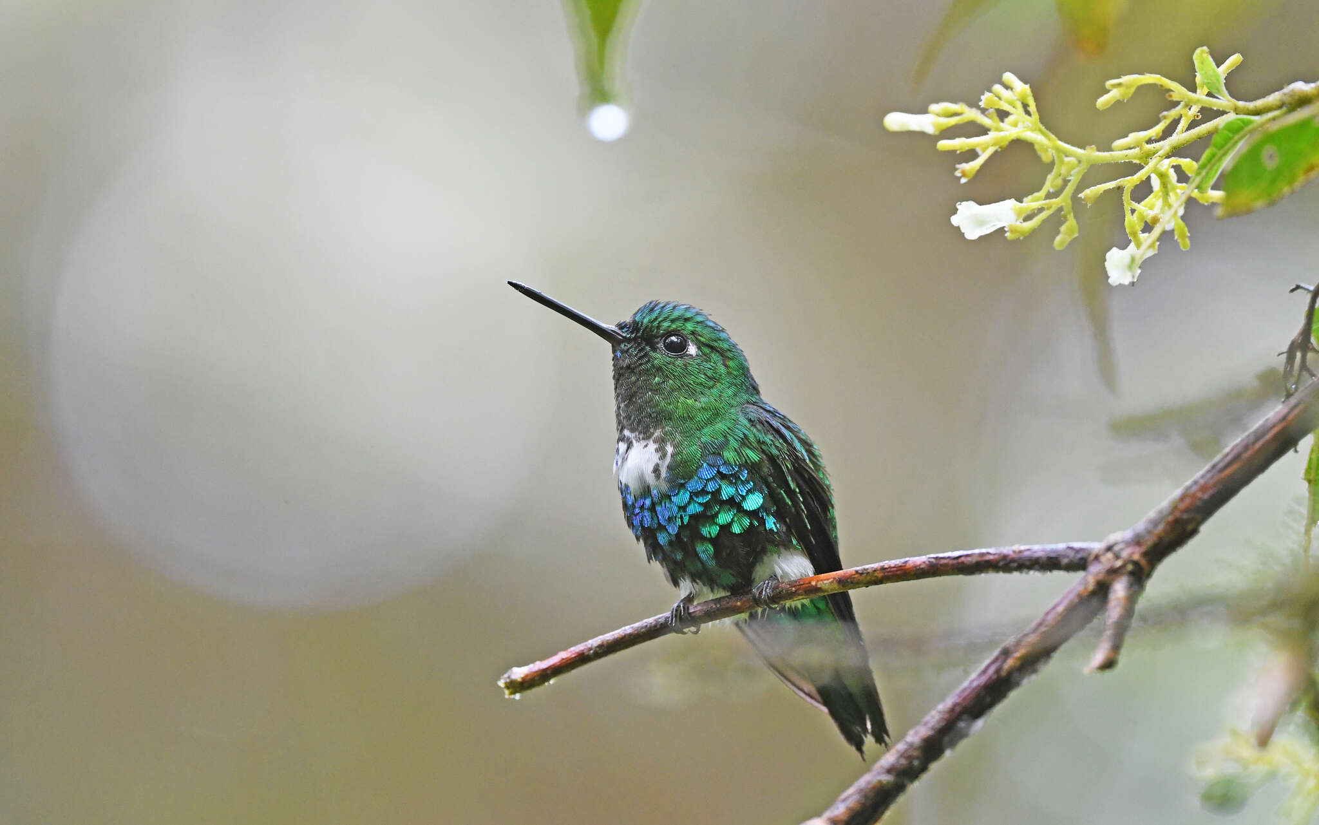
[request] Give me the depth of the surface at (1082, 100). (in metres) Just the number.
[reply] 0.226
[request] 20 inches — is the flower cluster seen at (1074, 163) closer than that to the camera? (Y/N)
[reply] Y
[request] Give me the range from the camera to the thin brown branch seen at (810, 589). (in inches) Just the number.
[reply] 8.1
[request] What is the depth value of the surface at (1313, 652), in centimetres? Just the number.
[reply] 18.5
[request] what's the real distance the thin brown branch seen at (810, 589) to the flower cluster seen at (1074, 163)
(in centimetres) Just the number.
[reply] 7.2
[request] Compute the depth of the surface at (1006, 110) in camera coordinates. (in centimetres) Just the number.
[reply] 20.6
